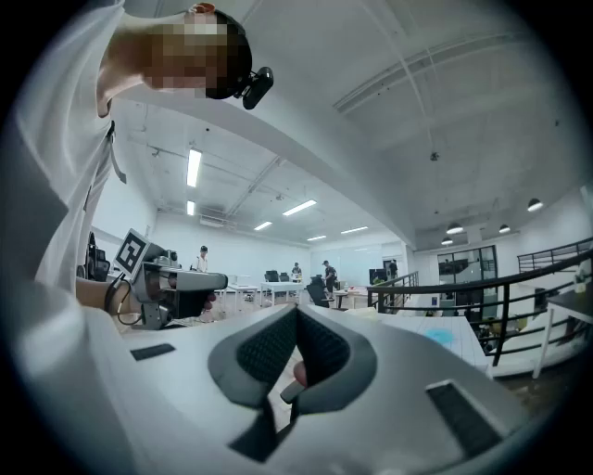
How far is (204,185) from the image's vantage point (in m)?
3.442

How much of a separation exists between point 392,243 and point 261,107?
6.238 m

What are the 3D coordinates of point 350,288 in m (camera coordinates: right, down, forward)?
(1.212, 1.208, 2.932)

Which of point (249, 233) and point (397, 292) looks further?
point (249, 233)

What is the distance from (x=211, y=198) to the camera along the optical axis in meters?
4.141

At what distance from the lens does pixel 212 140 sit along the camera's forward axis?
2069 mm

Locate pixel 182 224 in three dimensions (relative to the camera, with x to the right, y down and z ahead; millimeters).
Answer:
(-4257, -390, 4390)

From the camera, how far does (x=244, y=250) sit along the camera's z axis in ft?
18.372

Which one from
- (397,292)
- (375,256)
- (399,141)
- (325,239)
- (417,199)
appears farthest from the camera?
(325,239)

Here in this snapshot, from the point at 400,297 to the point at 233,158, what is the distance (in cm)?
511.7

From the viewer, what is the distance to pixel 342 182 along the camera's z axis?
1458 millimetres

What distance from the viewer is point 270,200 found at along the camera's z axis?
15.360 feet

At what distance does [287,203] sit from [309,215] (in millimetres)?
1306

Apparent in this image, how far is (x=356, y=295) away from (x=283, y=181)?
10.513ft

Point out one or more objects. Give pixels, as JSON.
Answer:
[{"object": "desk", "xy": [435, 333]}]

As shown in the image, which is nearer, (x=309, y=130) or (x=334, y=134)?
(x=309, y=130)

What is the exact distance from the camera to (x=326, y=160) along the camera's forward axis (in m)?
1.198

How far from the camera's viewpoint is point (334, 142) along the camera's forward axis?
1397 millimetres
